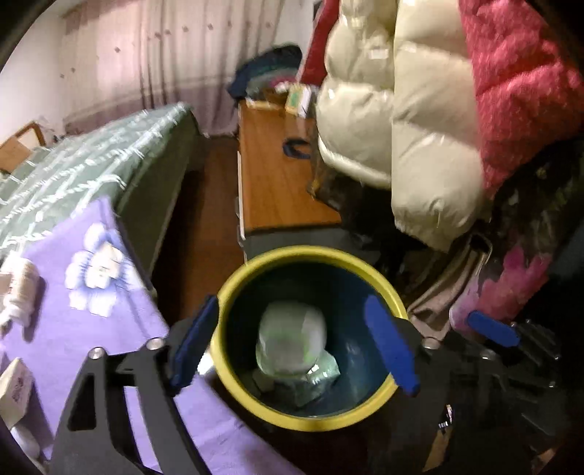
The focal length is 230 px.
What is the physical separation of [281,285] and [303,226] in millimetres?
255

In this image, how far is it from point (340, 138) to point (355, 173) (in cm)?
5.3

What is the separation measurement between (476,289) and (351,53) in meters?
0.32

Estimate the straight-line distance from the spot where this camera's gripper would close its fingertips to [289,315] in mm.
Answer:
245

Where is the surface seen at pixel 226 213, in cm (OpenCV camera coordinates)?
(-42.8, -18.7, 147.1)

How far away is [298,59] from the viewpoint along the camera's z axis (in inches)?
64.72

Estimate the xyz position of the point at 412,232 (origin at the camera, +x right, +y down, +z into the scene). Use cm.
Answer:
(14.6, -1.0, 23.7)

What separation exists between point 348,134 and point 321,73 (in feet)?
0.95

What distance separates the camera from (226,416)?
0.12 meters

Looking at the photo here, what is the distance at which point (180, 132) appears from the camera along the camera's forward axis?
1320 mm

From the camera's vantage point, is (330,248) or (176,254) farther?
(176,254)

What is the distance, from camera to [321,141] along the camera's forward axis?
0.35m

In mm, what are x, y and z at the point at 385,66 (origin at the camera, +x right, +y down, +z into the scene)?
(107, -195, 178)

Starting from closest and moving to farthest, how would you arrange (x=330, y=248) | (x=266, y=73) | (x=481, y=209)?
(x=481, y=209) → (x=330, y=248) → (x=266, y=73)

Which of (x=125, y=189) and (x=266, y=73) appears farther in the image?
(x=266, y=73)

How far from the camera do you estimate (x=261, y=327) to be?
344 mm

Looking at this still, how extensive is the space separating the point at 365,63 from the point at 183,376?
1.029ft

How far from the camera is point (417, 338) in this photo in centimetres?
7.5

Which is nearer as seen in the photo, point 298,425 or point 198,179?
point 298,425

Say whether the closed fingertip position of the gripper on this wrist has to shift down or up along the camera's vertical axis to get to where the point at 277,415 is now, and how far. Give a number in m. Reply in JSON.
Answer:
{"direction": "down", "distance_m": 0.130}

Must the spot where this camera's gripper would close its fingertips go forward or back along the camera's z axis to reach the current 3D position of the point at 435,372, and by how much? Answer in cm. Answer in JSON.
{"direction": "back", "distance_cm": 7.4}

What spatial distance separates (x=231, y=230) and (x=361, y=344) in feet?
3.81

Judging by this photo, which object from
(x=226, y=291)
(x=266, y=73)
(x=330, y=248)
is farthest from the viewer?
(x=266, y=73)

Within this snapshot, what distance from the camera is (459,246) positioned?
0.23 meters

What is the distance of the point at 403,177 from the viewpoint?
214 mm

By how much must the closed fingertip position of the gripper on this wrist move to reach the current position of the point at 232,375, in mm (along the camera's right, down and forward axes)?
(-57, 100, 62)

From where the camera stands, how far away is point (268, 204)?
60.1 cm
